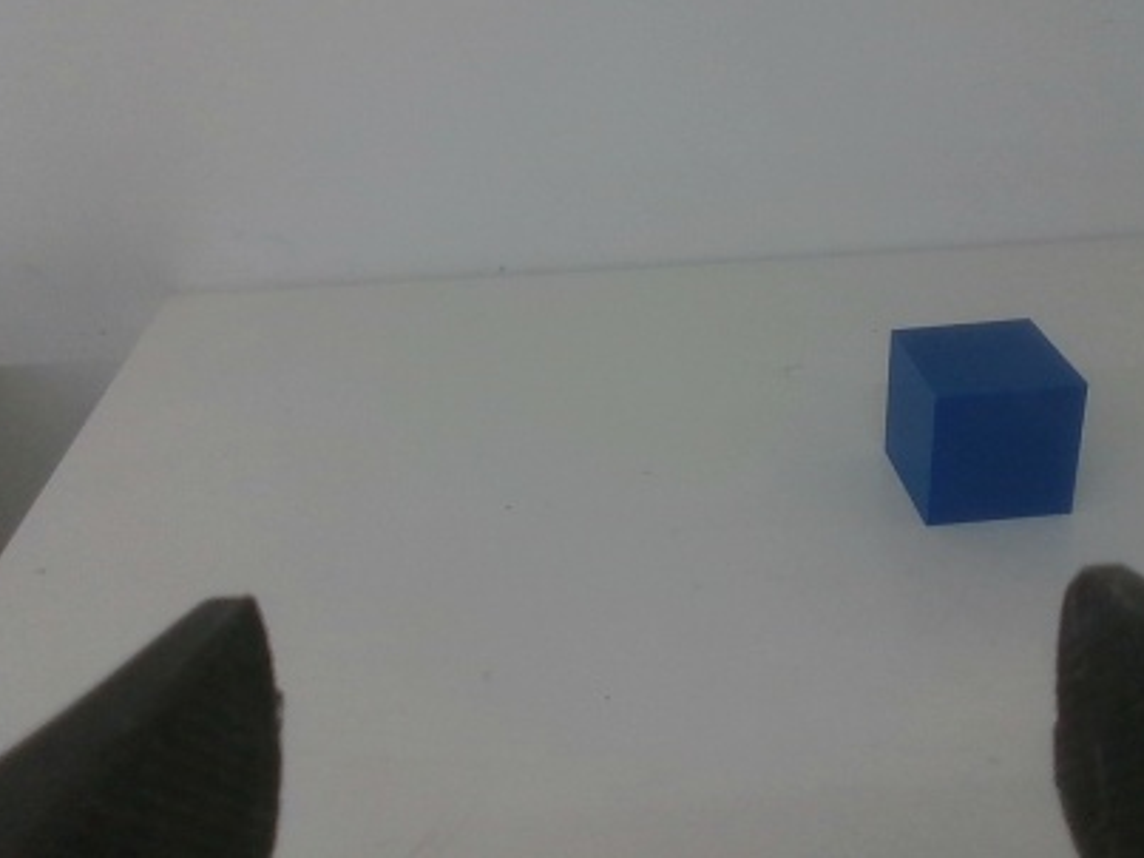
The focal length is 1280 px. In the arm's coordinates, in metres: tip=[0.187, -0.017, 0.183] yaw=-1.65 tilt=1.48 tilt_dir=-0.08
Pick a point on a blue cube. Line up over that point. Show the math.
Blue cube: at (986, 387)
Where the gripper would land: below the image
Offset right in the image ≈ 0.111 m
Offset up in the image ≈ 0.280 m
Image right, in the arm's axes = (cos(yaw), sin(yaw)) = (cos(-1.65), sin(-1.65)) = (-0.079, -0.997)
Image up, in the arm's axes = (-sin(yaw), cos(yaw)) = (0.997, -0.079)
Move = offset right × image right + offset up × image up = 0.111 × (-0.079, -0.997) + 0.280 × (0.997, -0.079) = (0.270, -0.133) m
Target = tip + move = (0.187, -0.017) + (0.270, -0.133) = (0.457, -0.150) m
Length of the move = √(0.270² + (-0.133)²) = 0.301 m
Lined up before the move (within 0.02 m)? 0.301 ≥ 0.02, so no
